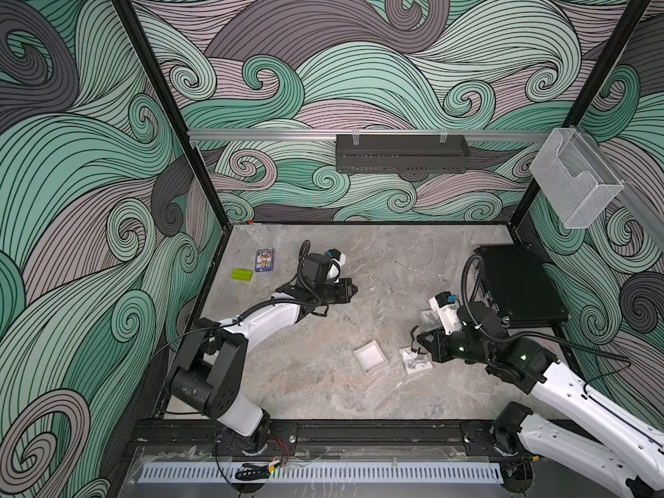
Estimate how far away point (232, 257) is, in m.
1.127
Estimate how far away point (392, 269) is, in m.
1.094
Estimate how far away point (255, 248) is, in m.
1.158
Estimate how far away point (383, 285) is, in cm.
104.5
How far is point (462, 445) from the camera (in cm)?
74.4
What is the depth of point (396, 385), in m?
0.837
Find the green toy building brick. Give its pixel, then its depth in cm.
(237, 274), 105.4 cm
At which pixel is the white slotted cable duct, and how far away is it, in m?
(214, 472), 0.710 m
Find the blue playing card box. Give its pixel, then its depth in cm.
(264, 256), 110.5 cm
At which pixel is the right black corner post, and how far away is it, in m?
(523, 205), 1.188 m
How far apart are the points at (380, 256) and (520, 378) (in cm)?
66.9
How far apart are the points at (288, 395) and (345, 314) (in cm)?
28.3
